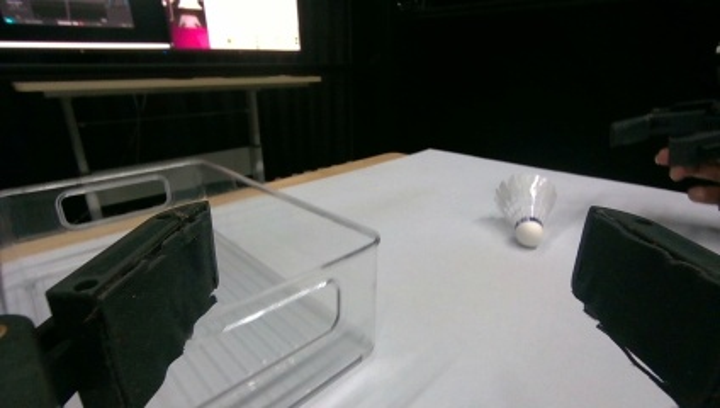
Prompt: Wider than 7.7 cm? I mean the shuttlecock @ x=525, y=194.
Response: no

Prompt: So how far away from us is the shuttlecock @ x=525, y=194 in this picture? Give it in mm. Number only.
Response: 387

